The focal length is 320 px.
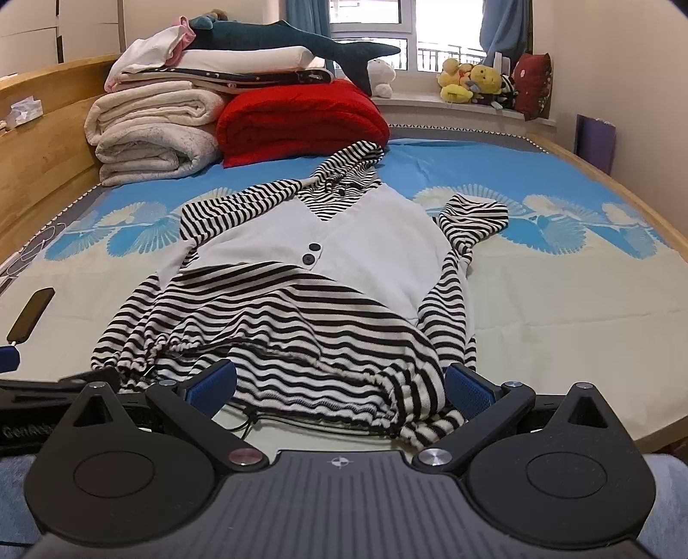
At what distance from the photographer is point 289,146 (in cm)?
100.8

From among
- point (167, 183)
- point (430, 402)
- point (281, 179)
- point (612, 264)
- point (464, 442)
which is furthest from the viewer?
point (167, 183)

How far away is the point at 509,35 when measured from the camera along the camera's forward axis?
1.370m

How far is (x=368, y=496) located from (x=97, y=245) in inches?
34.86

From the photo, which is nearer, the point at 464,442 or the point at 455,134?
the point at 464,442

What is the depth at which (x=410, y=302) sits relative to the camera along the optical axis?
1.416 ft

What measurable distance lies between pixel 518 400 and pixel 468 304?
35.9 centimetres

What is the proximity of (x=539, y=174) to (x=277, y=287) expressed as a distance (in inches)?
38.21

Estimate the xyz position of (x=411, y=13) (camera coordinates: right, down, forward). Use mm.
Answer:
(490, -1951, 1647)

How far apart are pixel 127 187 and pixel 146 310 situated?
86.8cm

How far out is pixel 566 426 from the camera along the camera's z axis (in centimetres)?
5.8

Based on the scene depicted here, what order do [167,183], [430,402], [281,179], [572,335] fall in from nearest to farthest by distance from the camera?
[430,402]
[572,335]
[281,179]
[167,183]

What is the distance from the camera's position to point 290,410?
1.026ft

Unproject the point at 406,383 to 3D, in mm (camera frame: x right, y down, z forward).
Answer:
(62, 95, 301)

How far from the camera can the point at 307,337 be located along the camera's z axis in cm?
38.4

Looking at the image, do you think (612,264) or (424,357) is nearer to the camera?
(424,357)

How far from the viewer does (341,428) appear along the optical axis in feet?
0.982

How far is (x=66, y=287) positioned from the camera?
517 mm

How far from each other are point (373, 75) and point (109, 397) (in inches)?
63.83

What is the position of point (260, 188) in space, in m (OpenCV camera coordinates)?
(-0.206, -0.247, 0.769)

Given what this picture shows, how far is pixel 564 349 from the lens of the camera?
35.5cm

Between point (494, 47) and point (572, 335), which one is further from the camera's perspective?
point (494, 47)

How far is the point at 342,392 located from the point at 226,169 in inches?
36.79
